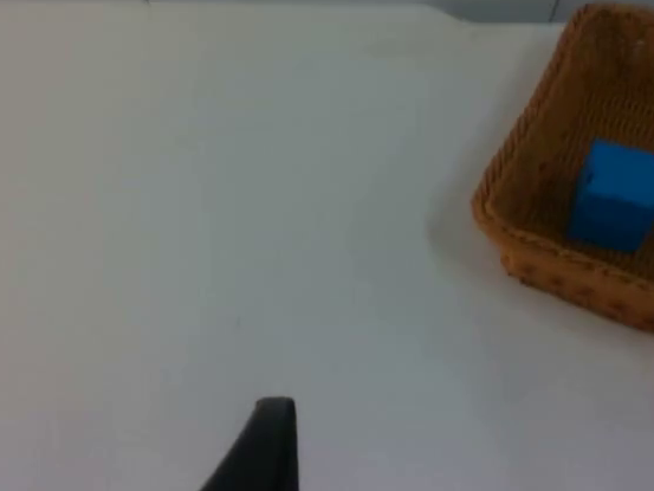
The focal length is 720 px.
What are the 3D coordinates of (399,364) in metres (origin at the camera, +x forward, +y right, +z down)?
(0.477, 0.047, 0.078)

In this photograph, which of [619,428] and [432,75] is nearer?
[619,428]

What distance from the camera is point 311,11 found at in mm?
705

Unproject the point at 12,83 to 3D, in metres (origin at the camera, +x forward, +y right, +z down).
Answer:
(0.619, -0.268, -0.138)

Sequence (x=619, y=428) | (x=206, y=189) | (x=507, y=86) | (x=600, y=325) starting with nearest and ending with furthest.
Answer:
1. (x=619, y=428)
2. (x=600, y=325)
3. (x=206, y=189)
4. (x=507, y=86)

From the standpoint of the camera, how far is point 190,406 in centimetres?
45.1

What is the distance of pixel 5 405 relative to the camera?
0.444 metres

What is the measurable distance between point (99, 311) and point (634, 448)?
13.86 inches

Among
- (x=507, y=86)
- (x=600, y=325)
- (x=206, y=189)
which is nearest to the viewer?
(x=600, y=325)

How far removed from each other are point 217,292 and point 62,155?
182 millimetres

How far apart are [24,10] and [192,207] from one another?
0.970 feet

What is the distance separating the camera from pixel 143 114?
605 millimetres

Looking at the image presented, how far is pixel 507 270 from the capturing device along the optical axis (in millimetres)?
521

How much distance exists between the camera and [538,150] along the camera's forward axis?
550mm

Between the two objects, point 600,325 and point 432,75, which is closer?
point 600,325

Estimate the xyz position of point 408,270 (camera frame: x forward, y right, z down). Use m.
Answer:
(0.524, 0.059, 0.018)

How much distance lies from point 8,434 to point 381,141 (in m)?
0.351

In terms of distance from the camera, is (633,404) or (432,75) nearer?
(633,404)

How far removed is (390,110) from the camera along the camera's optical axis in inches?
24.62

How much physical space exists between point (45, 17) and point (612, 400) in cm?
58.0

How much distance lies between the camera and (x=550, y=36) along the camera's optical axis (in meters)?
0.701

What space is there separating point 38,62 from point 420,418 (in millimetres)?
450

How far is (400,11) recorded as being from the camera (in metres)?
0.712
